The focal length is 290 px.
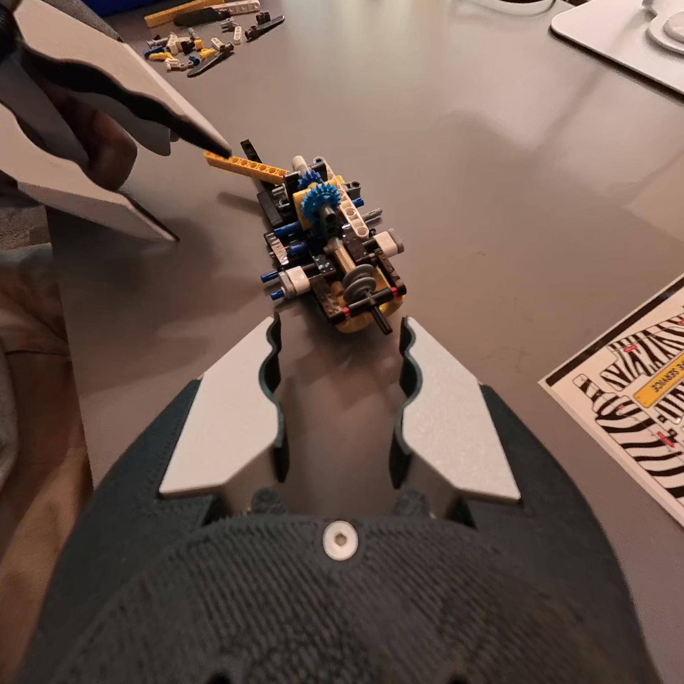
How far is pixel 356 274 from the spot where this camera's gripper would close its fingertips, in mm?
22

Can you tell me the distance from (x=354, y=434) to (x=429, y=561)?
0.107 meters

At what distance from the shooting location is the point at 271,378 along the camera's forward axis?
0.104 m

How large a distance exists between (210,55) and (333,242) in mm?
344

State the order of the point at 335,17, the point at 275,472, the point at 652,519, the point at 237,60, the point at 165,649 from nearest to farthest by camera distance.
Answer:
the point at 165,649 → the point at 275,472 → the point at 652,519 → the point at 237,60 → the point at 335,17

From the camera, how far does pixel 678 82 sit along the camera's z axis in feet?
0.818

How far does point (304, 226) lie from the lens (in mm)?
162

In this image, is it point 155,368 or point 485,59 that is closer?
point 155,368

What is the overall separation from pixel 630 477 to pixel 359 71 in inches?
15.58

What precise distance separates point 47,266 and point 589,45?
21.62 inches

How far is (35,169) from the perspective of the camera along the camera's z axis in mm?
131

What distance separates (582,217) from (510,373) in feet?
0.444

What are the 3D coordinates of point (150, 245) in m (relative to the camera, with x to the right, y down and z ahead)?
(-0.144, -0.072, 0.216)

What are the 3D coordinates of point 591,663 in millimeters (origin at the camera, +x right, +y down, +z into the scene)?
(33, 43, 38)

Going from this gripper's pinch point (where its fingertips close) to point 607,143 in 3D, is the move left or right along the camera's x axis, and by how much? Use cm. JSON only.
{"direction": "right", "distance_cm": 21.3}

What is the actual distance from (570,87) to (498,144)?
0.357 feet

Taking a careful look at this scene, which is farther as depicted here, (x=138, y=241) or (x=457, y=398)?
(x=138, y=241)

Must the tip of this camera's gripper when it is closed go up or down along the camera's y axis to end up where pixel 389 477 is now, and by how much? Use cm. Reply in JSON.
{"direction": "down", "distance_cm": 8.2}

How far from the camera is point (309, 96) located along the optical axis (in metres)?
0.283

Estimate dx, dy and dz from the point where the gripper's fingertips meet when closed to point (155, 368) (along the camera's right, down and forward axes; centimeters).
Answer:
(-11.4, 3.1, 2.3)

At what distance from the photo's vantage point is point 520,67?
280mm

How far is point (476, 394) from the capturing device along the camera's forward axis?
0.283 ft

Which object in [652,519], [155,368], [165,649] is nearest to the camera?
[165,649]

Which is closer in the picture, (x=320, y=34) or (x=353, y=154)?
(x=353, y=154)

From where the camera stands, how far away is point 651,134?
231 mm

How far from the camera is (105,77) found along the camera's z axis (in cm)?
14.1

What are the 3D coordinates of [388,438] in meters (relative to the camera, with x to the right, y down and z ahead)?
(0.024, 0.051, 0.152)
